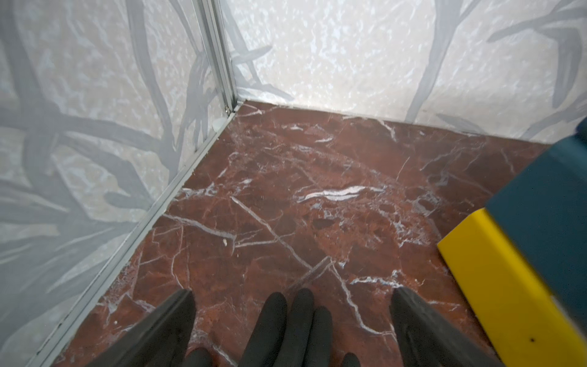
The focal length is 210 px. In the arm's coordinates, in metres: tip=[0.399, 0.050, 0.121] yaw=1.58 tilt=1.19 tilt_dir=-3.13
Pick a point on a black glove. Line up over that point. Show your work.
Black glove: at (286, 320)
Going straight down, the gripper lands at: (292, 333)
Gap right in the image ≈ -0.006 m
Gap up in the image ≈ 0.010 m
Image right, in the arm's axes = (cos(yaw), sin(yaw)) = (cos(1.58), sin(1.58)) = (-0.009, 1.000)
Image up, in the arm's axes = (-sin(yaw), cos(yaw)) = (-1.000, -0.009)
Move = gap right * image right + gap up * image up = -0.006 * (-0.009, 1.000) + 0.010 * (-1.000, -0.009) = (-0.010, -0.006) m
Target = tip + move = (0.399, 0.050) + (-0.010, -0.006) = (0.389, 0.044) m
Distance to move = sqrt((-0.010)^2 + (-0.006)^2) = 0.012 m
Lined up before the move (within 0.02 m)? 0.012 < 0.02, so yes
